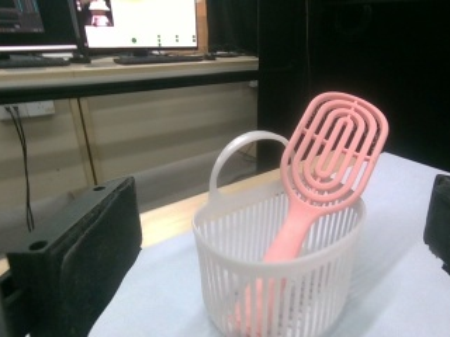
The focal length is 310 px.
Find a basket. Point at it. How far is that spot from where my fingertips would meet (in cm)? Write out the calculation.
Where the fingertips would meet: at (279, 186), depth ≈ 11.2 cm
Basket: at (238, 221), depth ≈ 25.9 cm
Forward = object depth - fingertip depth = 25.9 - 11.2 = 14.7 cm
Right of the fingertips ≈ -2.1 cm
Down from the fingertips ≈ 3.8 cm
Total distance = √(forward² + right² + down²) = √(14.7² + (-2.1)² + 3.8²) = 15.3 cm
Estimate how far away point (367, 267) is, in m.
0.307
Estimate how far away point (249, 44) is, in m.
1.714
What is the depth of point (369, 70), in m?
1.034
